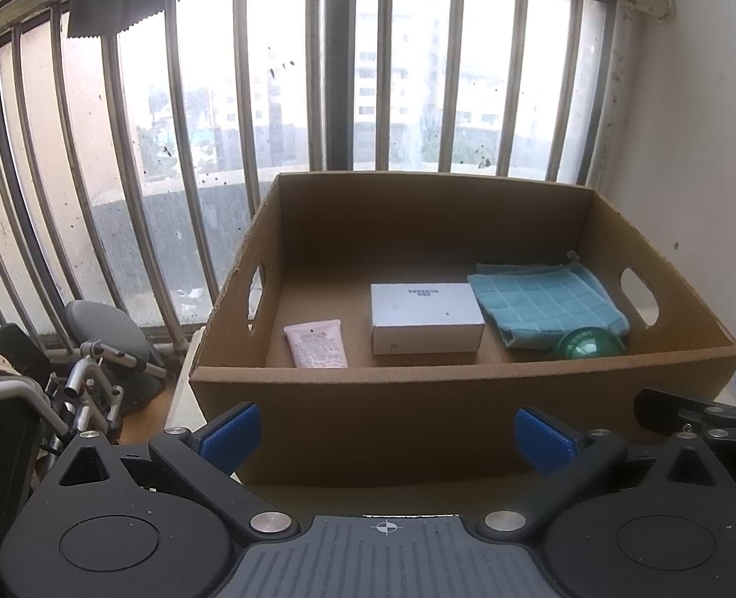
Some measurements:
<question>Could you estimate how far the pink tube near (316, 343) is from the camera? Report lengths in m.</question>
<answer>Close to 0.383 meters.</answer>
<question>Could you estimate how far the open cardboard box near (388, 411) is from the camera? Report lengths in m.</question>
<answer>Close to 0.214 meters.</answer>
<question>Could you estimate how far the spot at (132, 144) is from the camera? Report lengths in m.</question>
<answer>Close to 0.588 meters.</answer>
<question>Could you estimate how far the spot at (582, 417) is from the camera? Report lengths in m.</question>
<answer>Close to 0.229 meters.</answer>
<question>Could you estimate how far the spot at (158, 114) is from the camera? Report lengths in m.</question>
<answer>Close to 0.570 meters.</answer>
